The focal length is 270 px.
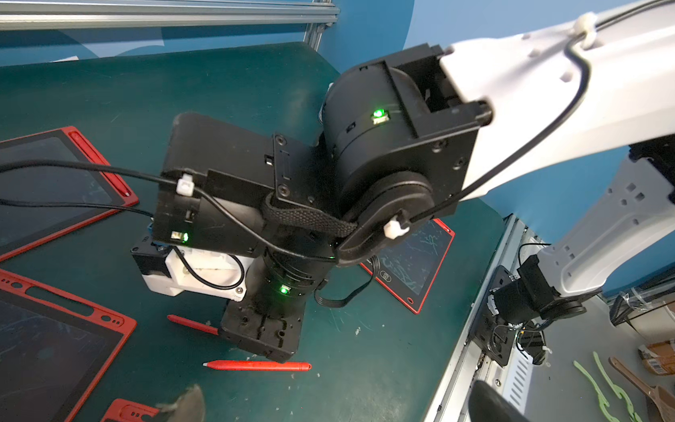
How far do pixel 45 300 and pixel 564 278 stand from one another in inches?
23.18

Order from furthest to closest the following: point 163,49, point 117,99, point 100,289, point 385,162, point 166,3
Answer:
point 163,49 → point 166,3 → point 117,99 → point 100,289 → point 385,162

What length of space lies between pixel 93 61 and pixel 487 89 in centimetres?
57.4

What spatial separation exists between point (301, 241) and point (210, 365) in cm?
19.8

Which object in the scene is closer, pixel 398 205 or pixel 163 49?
pixel 398 205

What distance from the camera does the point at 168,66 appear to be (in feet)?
1.664

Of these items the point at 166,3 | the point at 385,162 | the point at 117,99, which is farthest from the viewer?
the point at 166,3

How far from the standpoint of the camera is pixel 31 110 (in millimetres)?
359

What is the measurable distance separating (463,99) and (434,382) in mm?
346

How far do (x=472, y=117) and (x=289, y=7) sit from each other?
662 mm

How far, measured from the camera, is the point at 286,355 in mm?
216

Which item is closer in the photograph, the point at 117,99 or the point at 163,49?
the point at 117,99

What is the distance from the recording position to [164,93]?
1.528ft

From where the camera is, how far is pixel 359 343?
1.116ft

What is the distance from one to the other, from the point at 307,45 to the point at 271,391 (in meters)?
0.775

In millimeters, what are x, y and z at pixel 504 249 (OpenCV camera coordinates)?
(365, 81, 583)

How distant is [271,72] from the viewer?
2.060 feet

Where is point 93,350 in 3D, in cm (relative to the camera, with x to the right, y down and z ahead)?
(-22.7, 12.1, 23.9)

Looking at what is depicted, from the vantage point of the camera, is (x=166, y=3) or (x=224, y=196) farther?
(x=166, y=3)

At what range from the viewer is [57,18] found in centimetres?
38.1

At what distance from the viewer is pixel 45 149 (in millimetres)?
332

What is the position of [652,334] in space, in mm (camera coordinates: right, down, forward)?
(703, 255, 580)

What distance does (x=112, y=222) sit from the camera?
0.314 meters
